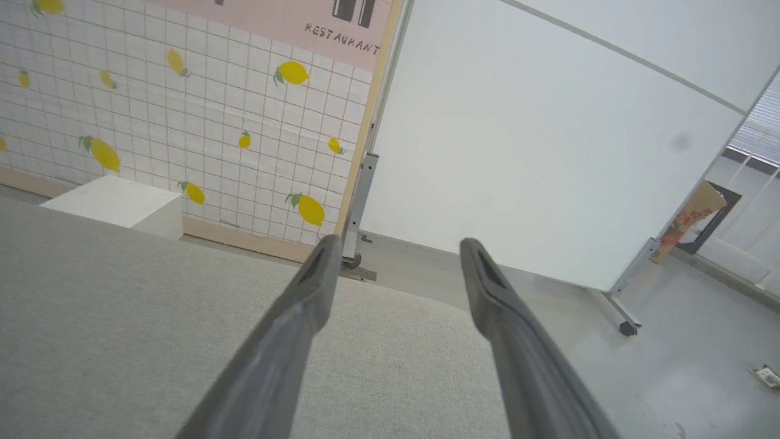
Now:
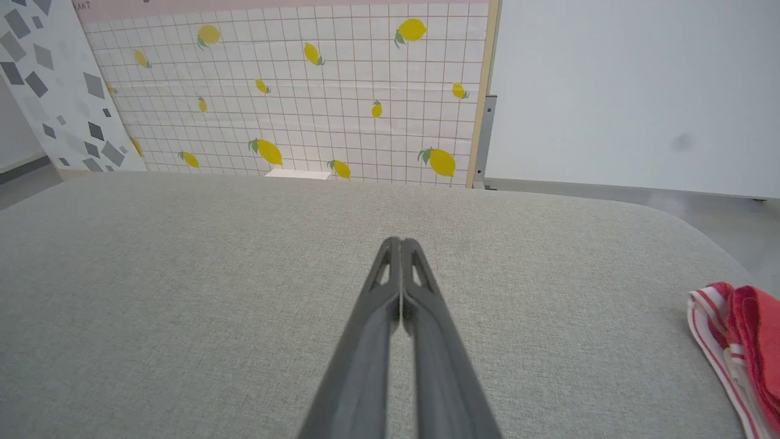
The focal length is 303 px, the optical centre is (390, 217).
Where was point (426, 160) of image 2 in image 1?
[294, 204]
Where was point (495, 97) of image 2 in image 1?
[376, 157]
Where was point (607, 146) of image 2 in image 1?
[466, 222]
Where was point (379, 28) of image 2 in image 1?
[258, 60]
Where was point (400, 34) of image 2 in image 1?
[280, 73]
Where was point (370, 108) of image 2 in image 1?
[237, 136]
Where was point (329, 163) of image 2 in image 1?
[180, 184]
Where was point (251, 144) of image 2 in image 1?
[82, 140]
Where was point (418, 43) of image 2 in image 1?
[299, 87]
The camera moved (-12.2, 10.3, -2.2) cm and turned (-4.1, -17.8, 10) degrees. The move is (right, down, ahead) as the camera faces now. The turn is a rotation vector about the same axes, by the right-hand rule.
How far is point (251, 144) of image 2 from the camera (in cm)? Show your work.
Same point in image 1: (82, 140)
Lens distortion: too large to triangulate
Depth by eye ≈ 103.5 cm
